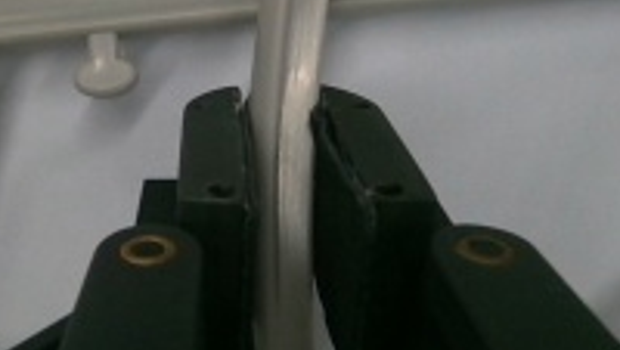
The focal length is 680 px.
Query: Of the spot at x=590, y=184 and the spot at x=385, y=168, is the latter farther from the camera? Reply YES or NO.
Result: NO
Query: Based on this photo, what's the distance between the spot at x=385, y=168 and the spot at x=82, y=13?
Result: 5.7 centimetres
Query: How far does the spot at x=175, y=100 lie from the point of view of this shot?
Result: Approximately 11.2 centimetres.
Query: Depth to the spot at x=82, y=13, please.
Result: 10.3 centimetres.
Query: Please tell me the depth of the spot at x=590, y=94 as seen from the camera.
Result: Depth: 12.1 centimetres.
